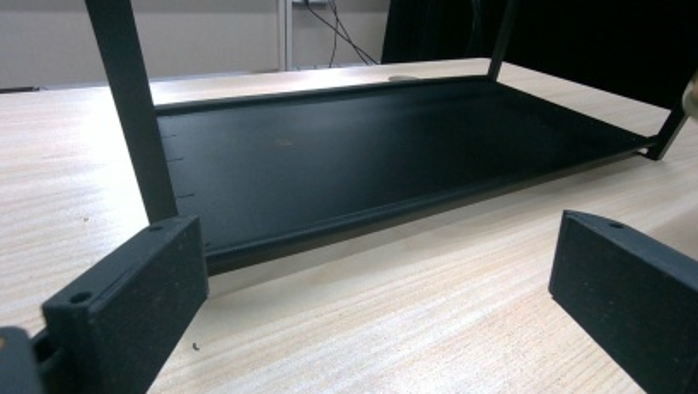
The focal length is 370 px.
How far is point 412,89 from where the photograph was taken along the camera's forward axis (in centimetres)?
50.5

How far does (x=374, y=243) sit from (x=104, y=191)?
20.1 centimetres

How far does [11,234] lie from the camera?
0.734 ft

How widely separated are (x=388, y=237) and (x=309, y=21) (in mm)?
1401

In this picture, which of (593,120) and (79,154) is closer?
(79,154)

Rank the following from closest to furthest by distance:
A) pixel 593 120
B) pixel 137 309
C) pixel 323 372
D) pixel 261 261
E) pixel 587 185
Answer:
pixel 137 309 → pixel 323 372 → pixel 261 261 → pixel 587 185 → pixel 593 120

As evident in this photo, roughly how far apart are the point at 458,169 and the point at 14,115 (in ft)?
1.481

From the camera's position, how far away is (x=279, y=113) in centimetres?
39.5

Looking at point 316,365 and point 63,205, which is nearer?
point 316,365

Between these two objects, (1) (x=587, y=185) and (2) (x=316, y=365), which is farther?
(1) (x=587, y=185)

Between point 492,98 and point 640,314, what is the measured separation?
480mm

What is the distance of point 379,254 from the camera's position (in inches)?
8.73

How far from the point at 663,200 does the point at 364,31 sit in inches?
57.16

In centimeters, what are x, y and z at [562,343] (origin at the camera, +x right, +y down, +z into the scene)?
(10.1, 6.9, 17.4)

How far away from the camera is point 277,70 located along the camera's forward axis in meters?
1.482

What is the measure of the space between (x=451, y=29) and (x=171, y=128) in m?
1.230

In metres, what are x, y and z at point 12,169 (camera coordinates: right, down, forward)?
(-0.265, -0.022, 0.289)

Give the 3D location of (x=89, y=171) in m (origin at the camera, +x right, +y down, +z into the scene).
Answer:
(-0.208, -0.021, 0.294)

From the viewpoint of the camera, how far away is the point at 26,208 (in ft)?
0.810

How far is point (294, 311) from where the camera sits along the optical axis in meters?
0.182

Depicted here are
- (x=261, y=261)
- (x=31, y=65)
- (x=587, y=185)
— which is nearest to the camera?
(x=261, y=261)

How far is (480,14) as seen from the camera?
1.181 m

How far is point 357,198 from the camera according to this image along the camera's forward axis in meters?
0.261
